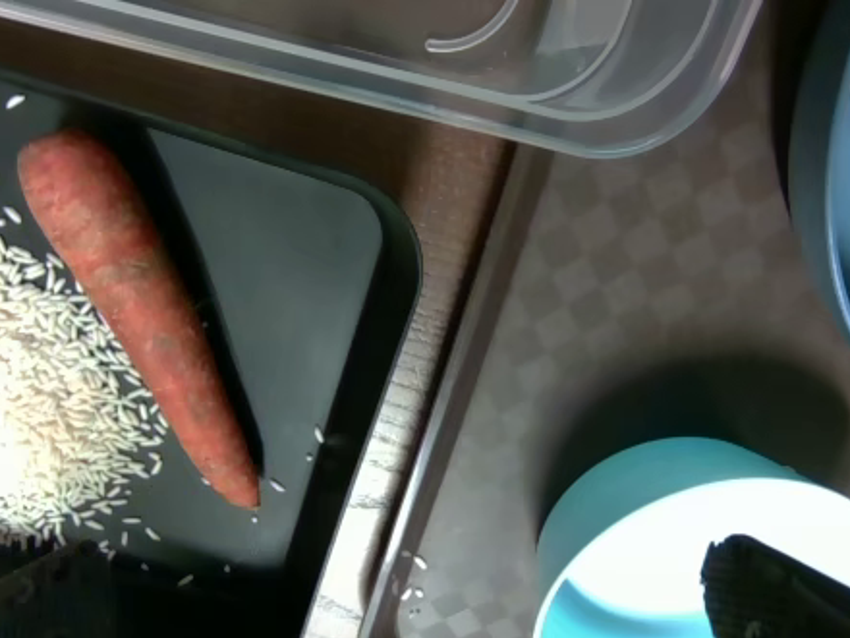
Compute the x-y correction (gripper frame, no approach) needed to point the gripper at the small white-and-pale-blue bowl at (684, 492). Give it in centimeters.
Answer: right: 8.1 and down: 4.4
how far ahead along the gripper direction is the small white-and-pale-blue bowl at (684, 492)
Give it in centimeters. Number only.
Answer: 7.3
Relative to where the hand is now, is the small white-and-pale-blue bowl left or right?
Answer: right
